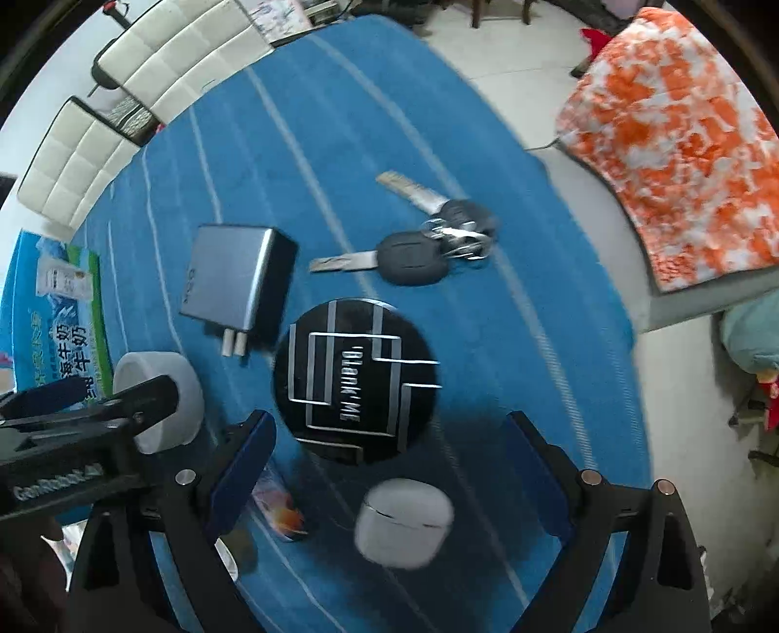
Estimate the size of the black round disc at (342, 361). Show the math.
Actual size: about 8.2 cm
Endpoints: (311, 310), (398, 454)
Size in the image = sqrt((398 - 311)^2 + (454 - 310)^2) = 168 px
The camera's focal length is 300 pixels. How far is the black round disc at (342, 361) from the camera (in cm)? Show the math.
Depth = focal length * actual size / size in the image = 300 * 8.2 / 168 = 14.6 cm
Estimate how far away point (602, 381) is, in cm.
13.9
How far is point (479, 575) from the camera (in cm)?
13.8
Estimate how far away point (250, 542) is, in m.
0.156
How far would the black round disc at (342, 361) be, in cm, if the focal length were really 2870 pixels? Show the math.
Depth = focal length * actual size / size in the image = 2870 * 8.2 / 168 = 140.1 cm
